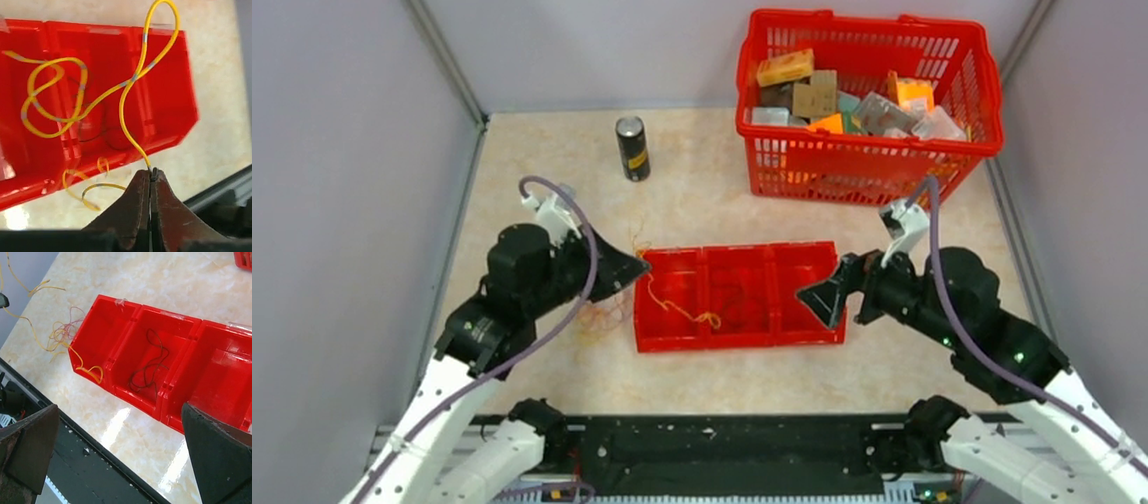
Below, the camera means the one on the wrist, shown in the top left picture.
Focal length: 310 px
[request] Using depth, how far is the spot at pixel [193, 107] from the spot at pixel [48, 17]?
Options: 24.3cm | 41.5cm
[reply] 24.3cm
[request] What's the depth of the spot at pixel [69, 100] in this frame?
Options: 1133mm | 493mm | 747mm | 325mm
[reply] 325mm
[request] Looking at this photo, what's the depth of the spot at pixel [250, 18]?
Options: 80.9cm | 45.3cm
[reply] 80.9cm
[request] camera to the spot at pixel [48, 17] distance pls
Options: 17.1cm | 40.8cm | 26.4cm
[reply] 40.8cm
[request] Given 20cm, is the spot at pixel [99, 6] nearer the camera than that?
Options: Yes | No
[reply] No
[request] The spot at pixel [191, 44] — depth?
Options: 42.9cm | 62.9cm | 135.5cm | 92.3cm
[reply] 62.9cm
